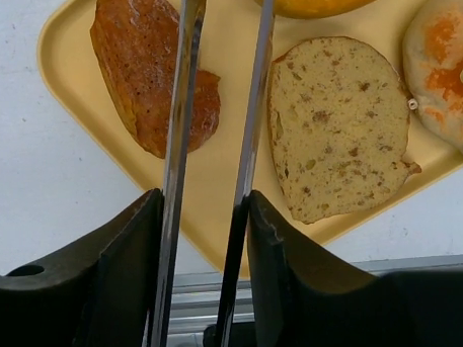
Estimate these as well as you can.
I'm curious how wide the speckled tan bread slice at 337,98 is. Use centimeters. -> 7.9
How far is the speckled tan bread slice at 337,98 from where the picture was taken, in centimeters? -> 22.2
